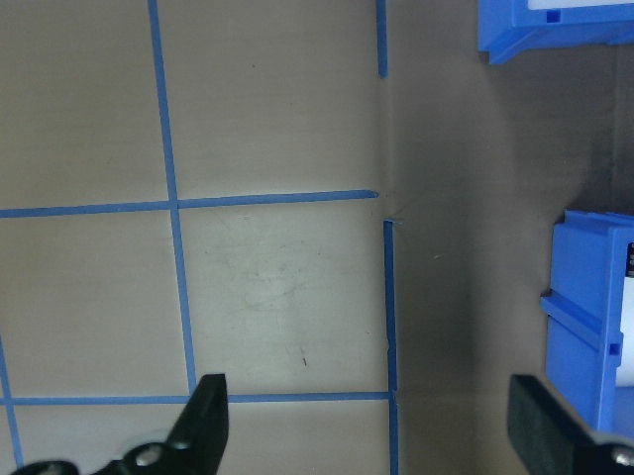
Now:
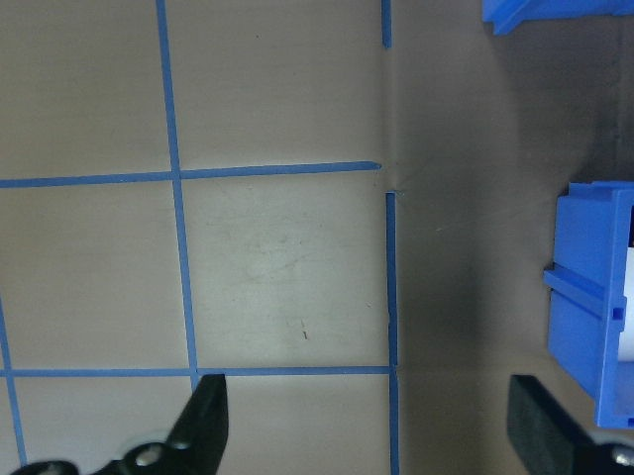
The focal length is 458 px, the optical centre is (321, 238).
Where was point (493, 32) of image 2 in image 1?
[489, 62]
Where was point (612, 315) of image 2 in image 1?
[609, 350]
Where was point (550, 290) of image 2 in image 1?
[547, 316]
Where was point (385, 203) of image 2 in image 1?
[383, 231]
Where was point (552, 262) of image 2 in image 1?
[549, 289]
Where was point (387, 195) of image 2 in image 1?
[385, 223]
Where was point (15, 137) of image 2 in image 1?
[11, 167]
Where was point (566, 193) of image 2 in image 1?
[562, 221]
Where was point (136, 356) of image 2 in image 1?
[135, 384]
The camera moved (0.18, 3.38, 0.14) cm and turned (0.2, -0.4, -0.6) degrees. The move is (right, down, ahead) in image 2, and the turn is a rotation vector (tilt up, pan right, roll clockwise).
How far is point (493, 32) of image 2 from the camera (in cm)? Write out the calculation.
In image 1: (489, 62)
Lens distortion: small
Without the rotation = (489, 62) rotated by (-0.2, 0.4, 0.6) degrees = (494, 65)
Shift in y = 65 - 32 = 33 px
Pixels from centre = 65 - 238 = -173 px
Depth = (focal length * move down - pixels from centre * move ahead) / shift = (458 * 3.38 - (-173) * 0.14) / 33 = (1548.04 - (-24.22)) / 33 = 1572.26 / 33 = 47.6 cm
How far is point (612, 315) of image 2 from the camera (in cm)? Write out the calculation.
In image 1: (609, 350)
Lens distortion: small
Without the rotation = (609, 350) rotated by (-0.2, 0.4, 0.6) degrees = (613, 355)
Shift in y = 355 - 315 = 40 px
Pixels from centre = 355 - 238 = 117 px
Depth = (focal length * move down - pixels from centre * move ahead) / shift = (458 * 3.38 - 117 * 0.14) / 40 = (1548.04 - 16.38) / 40 = 1531.66 / 40 = 38.3 cm
